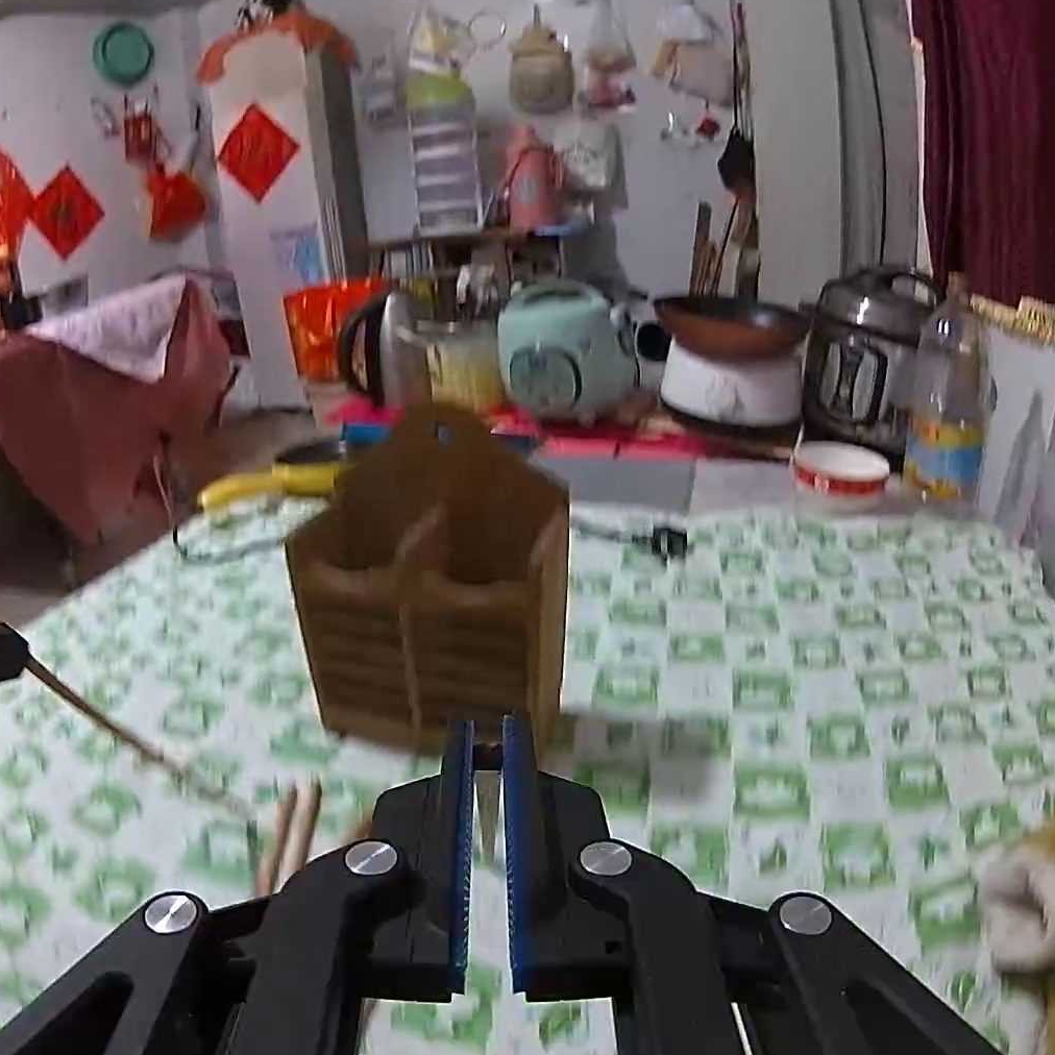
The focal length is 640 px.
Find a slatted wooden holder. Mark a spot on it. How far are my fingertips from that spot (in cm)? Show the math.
Where the fingertips would meet: pixel (496, 747), depth ≈ 12.9 cm
Slatted wooden holder: pixel (434, 573), depth ≈ 33.6 cm
Ahead = object depth - fingertip depth = 33.6 - 12.9 = 20.7 cm
Right of the fingertips ≈ -3.1 cm
Down from the fingertips ≈ -3.5 cm
Total distance = √(ahead² + right² + down²) = √(20.7² + (-3.1)² + (-3.5)²) = 21.2 cm
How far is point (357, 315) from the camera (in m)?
1.102
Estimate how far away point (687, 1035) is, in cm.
4.5
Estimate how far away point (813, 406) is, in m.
0.862
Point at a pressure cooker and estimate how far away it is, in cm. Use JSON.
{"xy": [867, 319], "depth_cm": 76.0}
